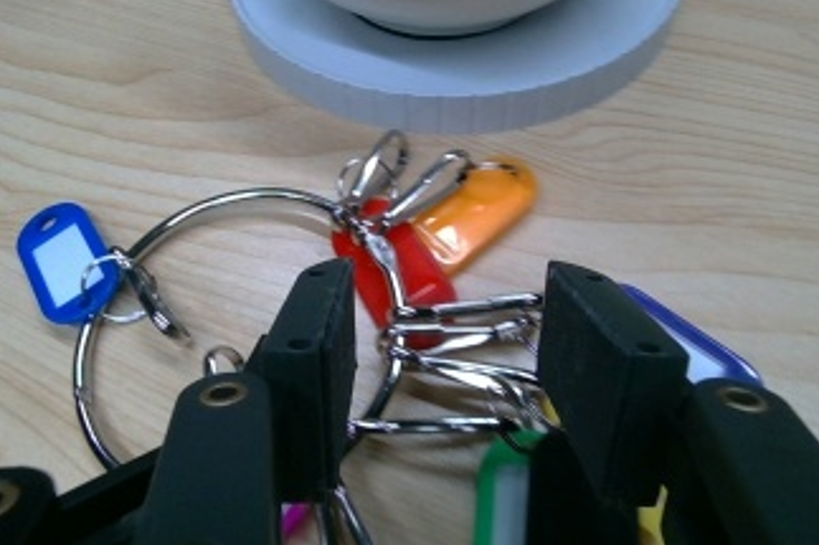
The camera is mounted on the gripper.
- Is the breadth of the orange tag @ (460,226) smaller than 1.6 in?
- Yes
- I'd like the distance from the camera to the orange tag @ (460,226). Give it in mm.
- Close to 150 mm.
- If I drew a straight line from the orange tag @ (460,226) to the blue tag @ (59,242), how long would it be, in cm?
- About 11.1 cm, straight-line.
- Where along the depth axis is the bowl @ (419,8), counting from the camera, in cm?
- 14.9 cm or so.
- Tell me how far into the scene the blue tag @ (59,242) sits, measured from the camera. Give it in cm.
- Close to 15.3 cm.
